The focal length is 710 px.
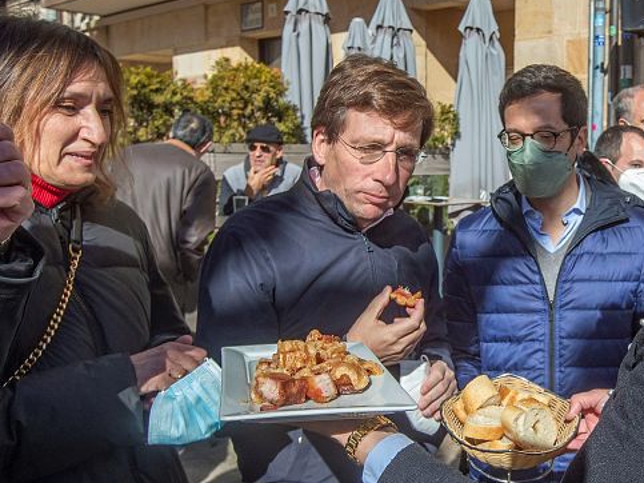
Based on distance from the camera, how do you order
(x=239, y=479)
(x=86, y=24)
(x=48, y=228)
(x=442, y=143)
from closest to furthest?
(x=48, y=228)
(x=239, y=479)
(x=442, y=143)
(x=86, y=24)

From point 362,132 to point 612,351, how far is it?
1289 millimetres

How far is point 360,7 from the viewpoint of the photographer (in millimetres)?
11931

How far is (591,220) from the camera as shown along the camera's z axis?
8.81 feet

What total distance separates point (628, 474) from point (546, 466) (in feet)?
4.97

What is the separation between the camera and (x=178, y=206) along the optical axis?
493 centimetres

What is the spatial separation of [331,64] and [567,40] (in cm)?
325

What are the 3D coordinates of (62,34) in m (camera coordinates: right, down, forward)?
(-0.73, -0.58, 2.06)

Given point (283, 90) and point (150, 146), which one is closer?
point (150, 146)

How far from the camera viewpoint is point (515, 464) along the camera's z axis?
1.77m

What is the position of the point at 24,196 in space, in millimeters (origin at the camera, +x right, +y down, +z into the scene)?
(-583, -88, 1451)

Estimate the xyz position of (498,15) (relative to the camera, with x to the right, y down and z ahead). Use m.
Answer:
(2.80, -3.60, 11.02)

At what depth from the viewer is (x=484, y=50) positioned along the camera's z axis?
7.60 metres

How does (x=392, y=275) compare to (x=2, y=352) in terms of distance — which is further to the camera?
(x=392, y=275)

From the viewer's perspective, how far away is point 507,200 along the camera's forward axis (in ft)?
9.52

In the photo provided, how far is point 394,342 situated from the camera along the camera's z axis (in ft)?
6.47

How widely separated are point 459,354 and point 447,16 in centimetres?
973

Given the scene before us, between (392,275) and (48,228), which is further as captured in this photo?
(392,275)

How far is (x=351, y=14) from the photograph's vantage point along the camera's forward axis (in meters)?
12.0

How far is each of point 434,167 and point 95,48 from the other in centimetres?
717

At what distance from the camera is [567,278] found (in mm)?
2634

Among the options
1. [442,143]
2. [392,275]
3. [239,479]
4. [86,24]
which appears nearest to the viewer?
[392,275]

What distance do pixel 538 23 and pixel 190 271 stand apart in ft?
22.3
